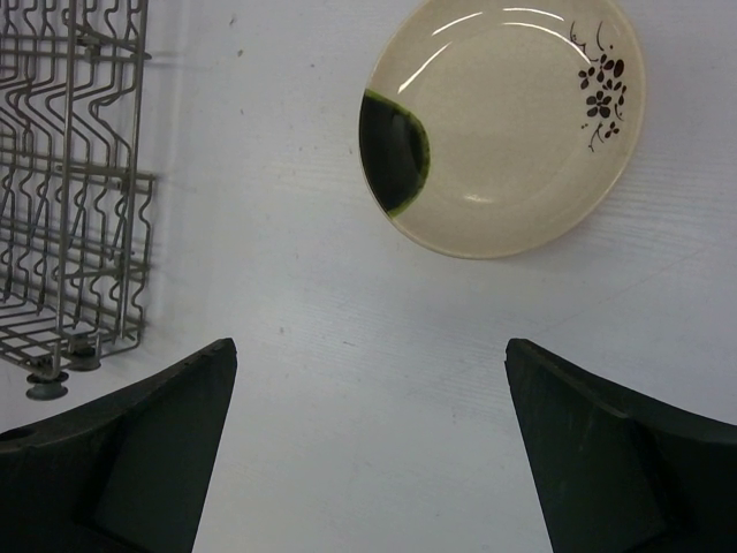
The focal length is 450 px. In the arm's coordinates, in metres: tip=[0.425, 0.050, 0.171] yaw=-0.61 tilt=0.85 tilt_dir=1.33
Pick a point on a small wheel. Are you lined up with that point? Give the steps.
Small wheel: at (46, 381)
Spot straight below the gripper: (470, 296)
Offset right in the picture ≈ -0.329 m
Offset up in the picture ≈ -0.071 m
Picture right, in the arm's axes = (cos(yaw), sin(yaw)) = (cos(-0.61), sin(-0.61)) = (0.820, -0.573)
Picture up, in the arm's axes = (-sin(yaw), cos(yaw)) = (0.573, 0.820)
Move = offset right × picture right + offset up × picture up = -0.329 × (0.820, -0.573) + (-0.071) × (0.573, 0.820) = (-0.310, 0.130) m
New position = tip + move = (0.425, 0.050) + (-0.310, 0.130) = (0.115, 0.180) m
Distance to move = √((-0.310)² + 0.130²) = 0.336 m
Lined up (within 0.02 m)? 0.336 ≥ 0.02, so no
